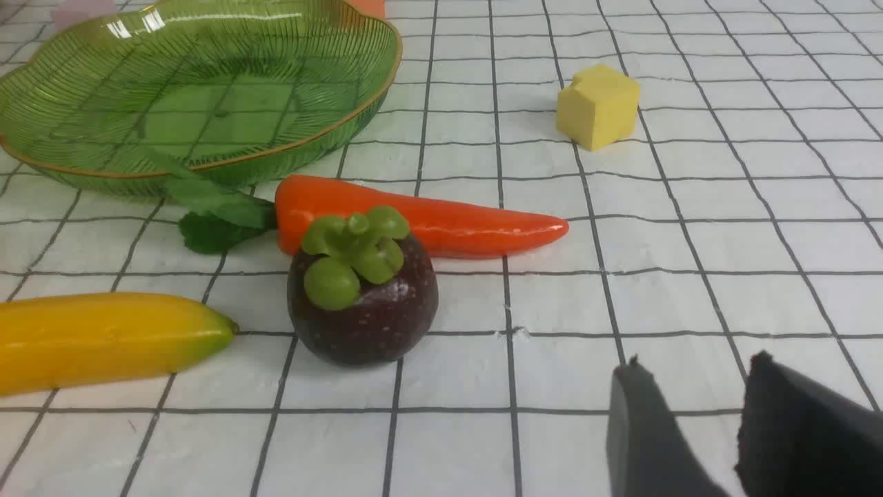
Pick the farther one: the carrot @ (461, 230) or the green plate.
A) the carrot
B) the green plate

B) the green plate

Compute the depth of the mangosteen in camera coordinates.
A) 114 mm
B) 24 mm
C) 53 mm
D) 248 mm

D) 248 mm

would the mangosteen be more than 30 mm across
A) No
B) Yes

B) Yes

